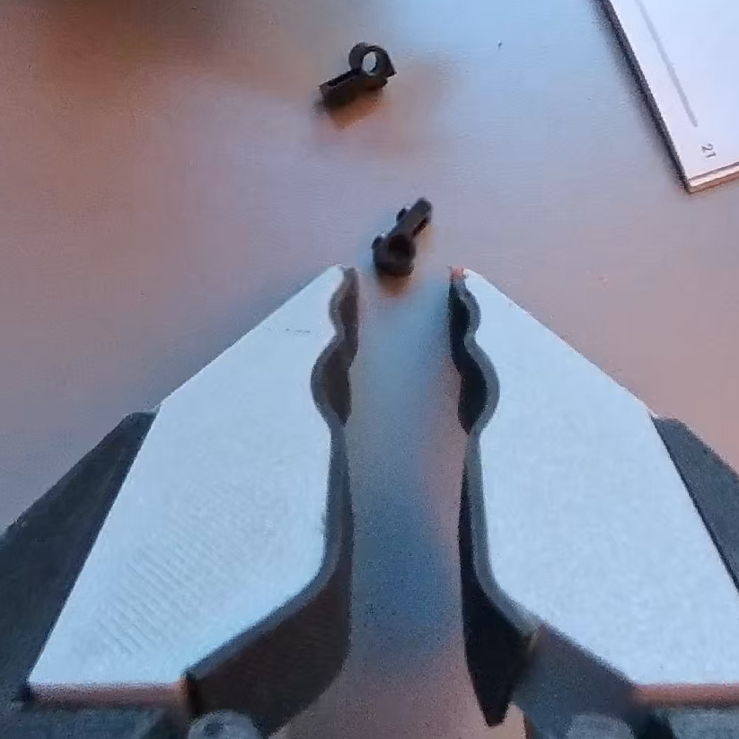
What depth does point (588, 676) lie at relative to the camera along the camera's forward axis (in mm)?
65

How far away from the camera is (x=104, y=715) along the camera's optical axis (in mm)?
64

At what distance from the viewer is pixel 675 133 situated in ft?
0.509

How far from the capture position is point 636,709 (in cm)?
6.3

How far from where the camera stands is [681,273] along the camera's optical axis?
0.500 ft

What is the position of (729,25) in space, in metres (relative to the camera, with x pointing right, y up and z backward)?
(0.083, 0.079, -0.158)

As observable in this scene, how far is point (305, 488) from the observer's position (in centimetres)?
8.5

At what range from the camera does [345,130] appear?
162 millimetres

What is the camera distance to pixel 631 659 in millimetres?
65

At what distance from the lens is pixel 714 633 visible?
6.8cm
